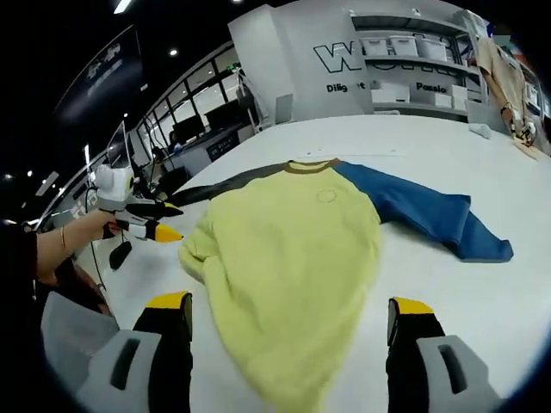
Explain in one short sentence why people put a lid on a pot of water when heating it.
A lid traps heat so the water boils faster.

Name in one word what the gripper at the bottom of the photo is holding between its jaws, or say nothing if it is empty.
Nothing

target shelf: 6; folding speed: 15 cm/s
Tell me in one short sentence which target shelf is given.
The target shelf is 6.

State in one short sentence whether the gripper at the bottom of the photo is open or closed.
The gripper is open.

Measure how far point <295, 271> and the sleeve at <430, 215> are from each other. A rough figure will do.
~20 centimeters

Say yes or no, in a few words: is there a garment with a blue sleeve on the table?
Yes, there is.

